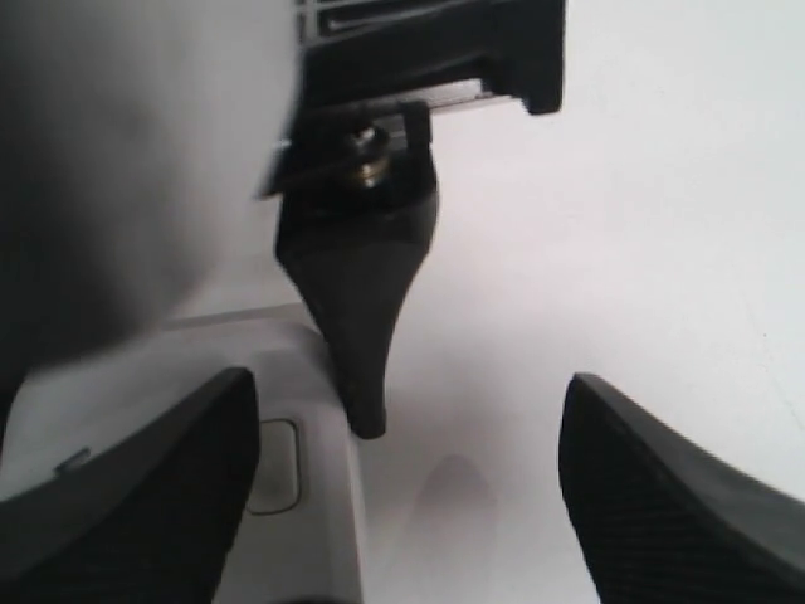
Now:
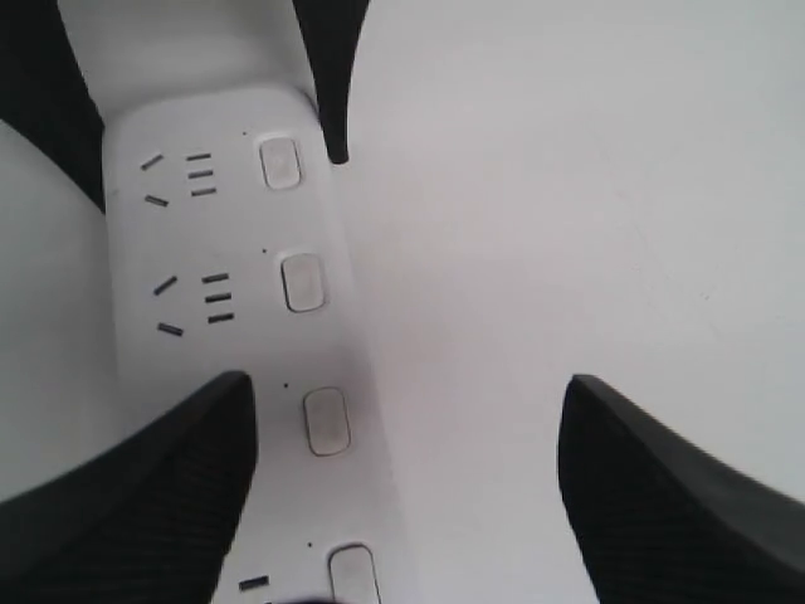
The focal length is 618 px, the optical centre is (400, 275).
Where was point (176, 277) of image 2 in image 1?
out of view
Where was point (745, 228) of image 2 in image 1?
out of view
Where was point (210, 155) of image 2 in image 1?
hidden
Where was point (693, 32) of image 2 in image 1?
out of view
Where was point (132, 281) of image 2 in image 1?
out of view
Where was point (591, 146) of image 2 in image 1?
[776, 390]
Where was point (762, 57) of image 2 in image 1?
out of view
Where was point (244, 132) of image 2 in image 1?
hidden
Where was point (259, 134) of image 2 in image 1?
hidden
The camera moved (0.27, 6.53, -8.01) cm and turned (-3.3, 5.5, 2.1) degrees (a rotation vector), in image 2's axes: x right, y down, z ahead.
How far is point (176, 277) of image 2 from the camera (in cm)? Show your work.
Match in image 1: out of view, so can't triangulate
Depth: about 18.4 cm
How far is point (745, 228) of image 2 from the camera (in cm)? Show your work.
Match in image 1: out of view, so can't triangulate
Depth: about 23.3 cm
